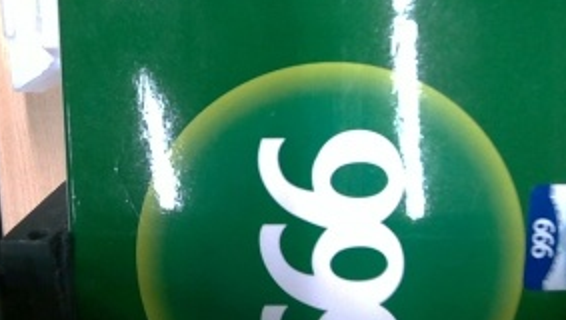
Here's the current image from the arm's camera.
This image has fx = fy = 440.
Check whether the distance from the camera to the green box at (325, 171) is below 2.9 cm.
No.

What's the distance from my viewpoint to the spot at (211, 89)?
~6.1 cm.

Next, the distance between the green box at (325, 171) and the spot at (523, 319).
~3.9 cm.

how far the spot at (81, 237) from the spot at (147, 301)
~1.4 cm.

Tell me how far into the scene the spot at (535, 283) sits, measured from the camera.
~6.8 cm.

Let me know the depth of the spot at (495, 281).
~6.7 cm.

